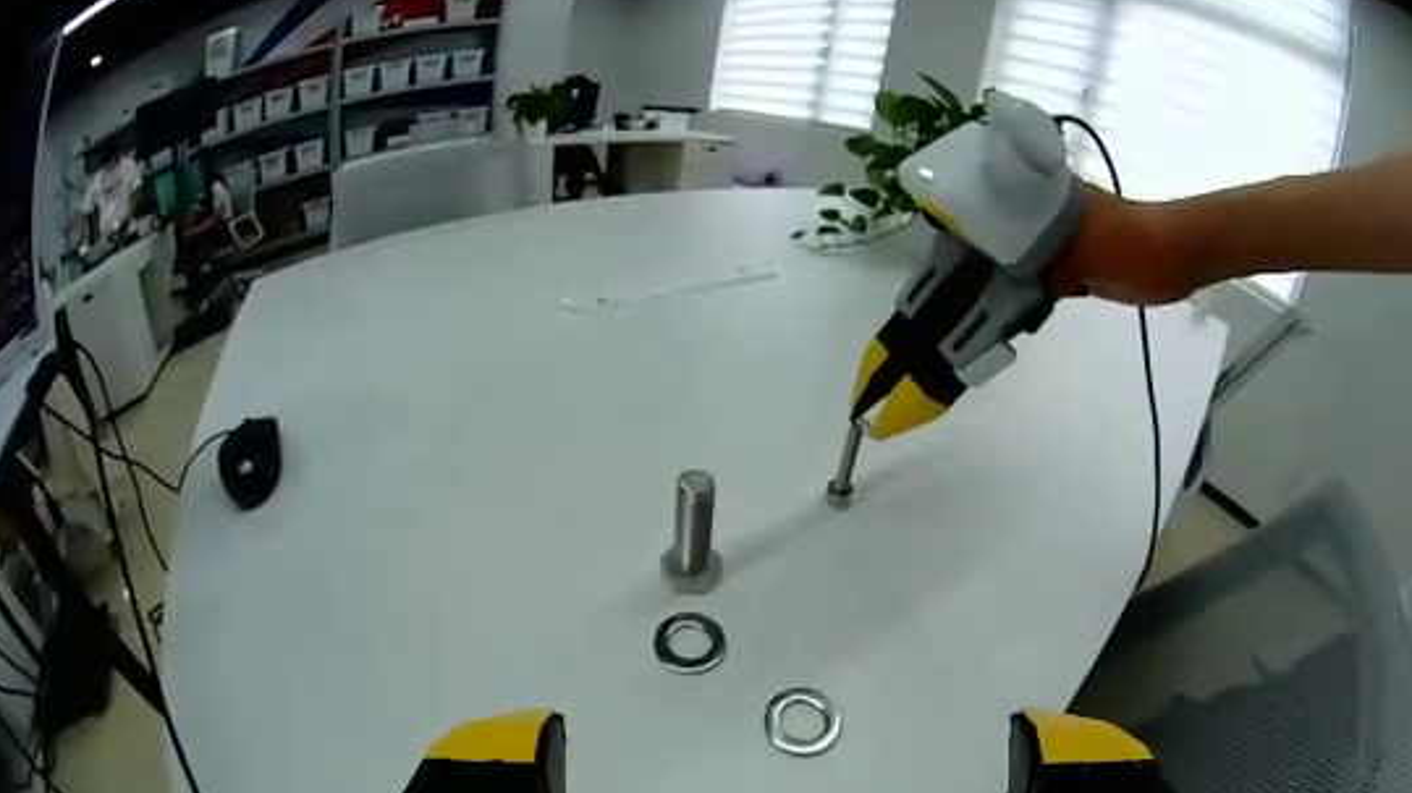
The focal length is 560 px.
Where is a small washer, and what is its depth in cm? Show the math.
Position in the image: (687, 621)
Endpoints: (653, 643), (724, 643)
Size in pixels = 724 − 653 = 71 px
Actual size ≈ 3.6 cm
Distance = focal length × actual size / size in pixels = 560 × 3.6 / 71 = 28.4 cm
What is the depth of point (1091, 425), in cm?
53.7
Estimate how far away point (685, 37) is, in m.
3.192
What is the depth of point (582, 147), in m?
2.519
